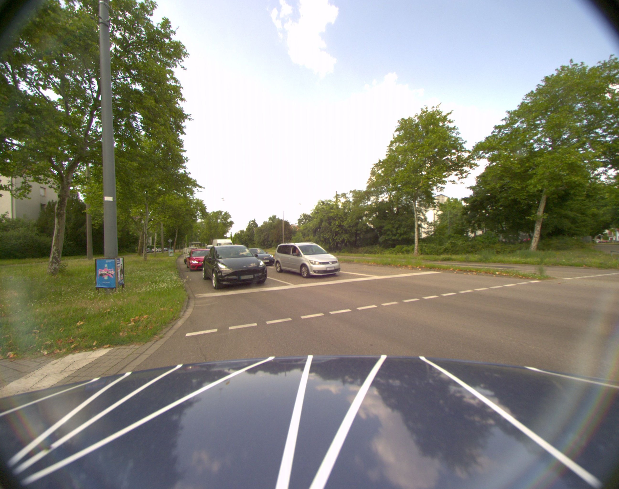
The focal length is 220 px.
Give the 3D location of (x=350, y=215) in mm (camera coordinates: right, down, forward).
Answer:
(5523, -4348, 29800)

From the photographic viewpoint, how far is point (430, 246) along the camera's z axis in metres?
25.2

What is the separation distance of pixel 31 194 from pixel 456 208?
8051 cm

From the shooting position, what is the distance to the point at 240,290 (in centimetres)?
804

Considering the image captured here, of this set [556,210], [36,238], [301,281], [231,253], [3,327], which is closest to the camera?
[3,327]

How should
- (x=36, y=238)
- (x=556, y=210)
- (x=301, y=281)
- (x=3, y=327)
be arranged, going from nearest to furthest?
(x=3, y=327) < (x=301, y=281) < (x=556, y=210) < (x=36, y=238)

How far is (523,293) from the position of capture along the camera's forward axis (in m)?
6.59

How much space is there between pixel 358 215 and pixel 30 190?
26727 millimetres

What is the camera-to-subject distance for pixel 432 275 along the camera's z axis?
1018cm

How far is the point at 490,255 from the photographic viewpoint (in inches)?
730

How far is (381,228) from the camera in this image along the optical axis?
33341 mm

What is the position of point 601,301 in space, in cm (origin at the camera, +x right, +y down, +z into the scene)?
(744, 139, 556)

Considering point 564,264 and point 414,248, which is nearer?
point 564,264

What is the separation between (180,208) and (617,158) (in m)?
47.8

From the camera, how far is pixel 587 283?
8139 mm

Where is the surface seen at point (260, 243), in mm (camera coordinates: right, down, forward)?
(-17647, -1073, 77087)

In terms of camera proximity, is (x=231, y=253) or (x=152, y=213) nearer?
(x=231, y=253)

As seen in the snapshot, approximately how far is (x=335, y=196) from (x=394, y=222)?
39.0 feet

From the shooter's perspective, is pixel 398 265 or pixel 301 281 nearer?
pixel 301 281

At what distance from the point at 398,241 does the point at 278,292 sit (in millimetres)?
23737

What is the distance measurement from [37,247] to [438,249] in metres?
48.5

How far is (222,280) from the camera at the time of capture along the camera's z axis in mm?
7353

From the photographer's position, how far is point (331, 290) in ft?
25.4
